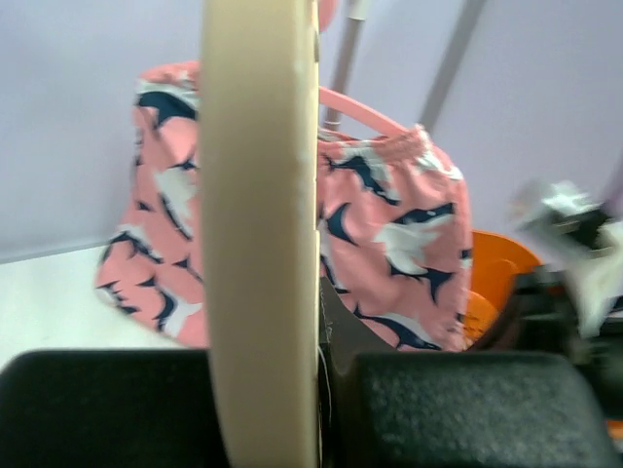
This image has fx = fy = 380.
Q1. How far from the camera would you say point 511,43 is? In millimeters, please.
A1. Approximately 802 mm.

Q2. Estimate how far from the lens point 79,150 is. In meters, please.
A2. 0.625 m or so.

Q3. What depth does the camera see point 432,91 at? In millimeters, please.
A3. Close to 969 mm.

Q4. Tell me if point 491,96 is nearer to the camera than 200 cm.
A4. yes

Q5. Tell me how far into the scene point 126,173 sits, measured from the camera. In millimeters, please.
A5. Point 126,173 sits about 692 mm away.

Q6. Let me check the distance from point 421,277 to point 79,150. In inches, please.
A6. ~22.8 in

